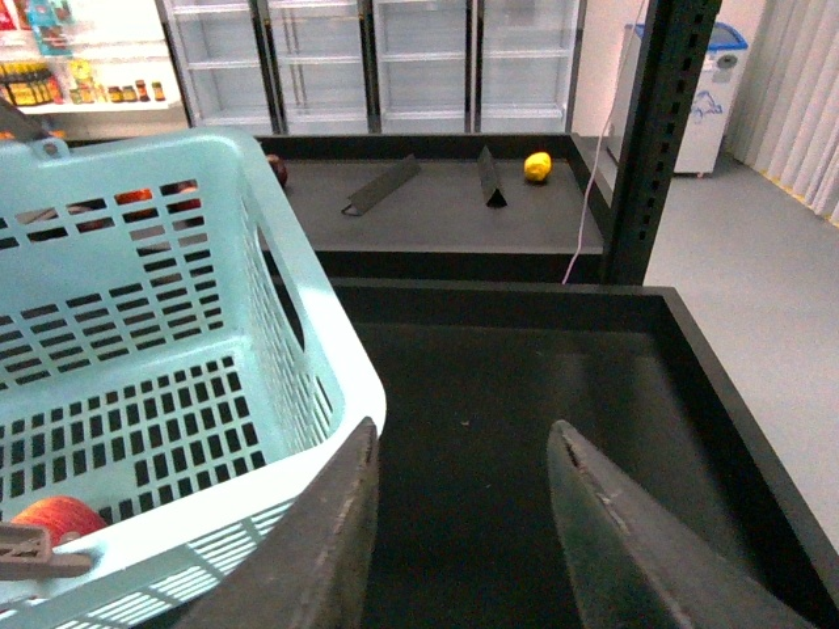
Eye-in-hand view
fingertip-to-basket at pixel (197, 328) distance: 41 cm
